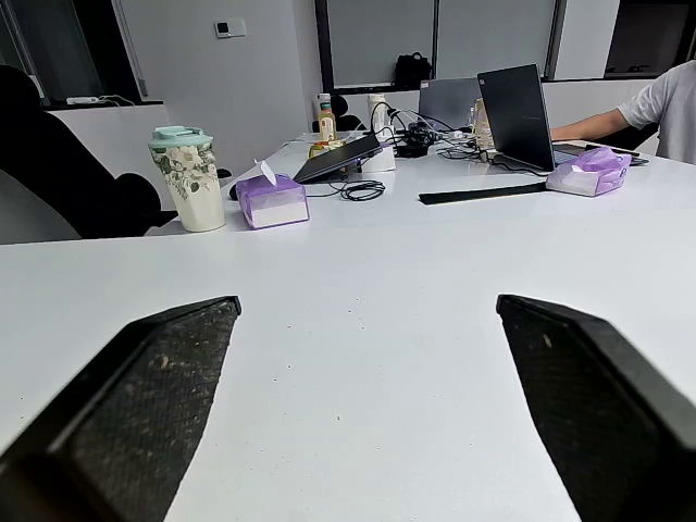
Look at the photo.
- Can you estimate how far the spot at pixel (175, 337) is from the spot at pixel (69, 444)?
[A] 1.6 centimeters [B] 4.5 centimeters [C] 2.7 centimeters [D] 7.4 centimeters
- [C]
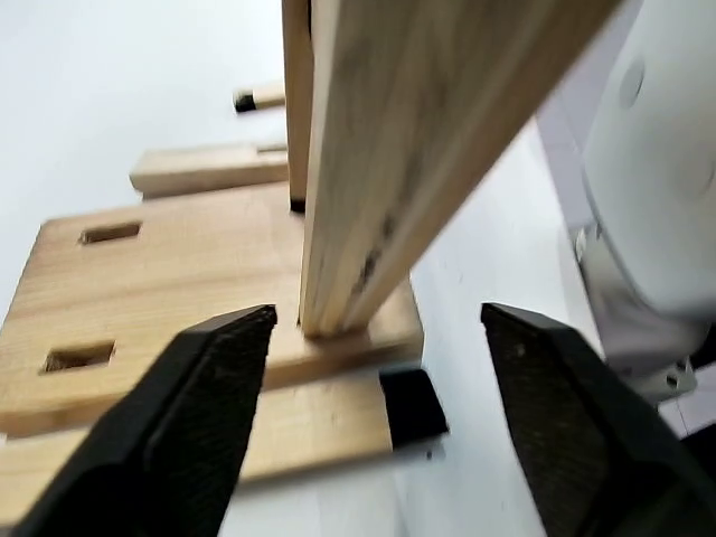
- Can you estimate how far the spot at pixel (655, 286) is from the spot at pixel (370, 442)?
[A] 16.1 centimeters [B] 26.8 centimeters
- [A]
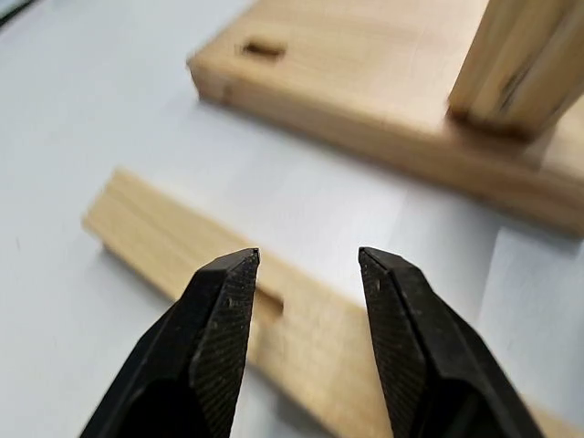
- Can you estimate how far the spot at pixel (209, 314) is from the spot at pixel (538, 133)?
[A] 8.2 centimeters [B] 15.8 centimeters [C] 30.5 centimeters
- [B]
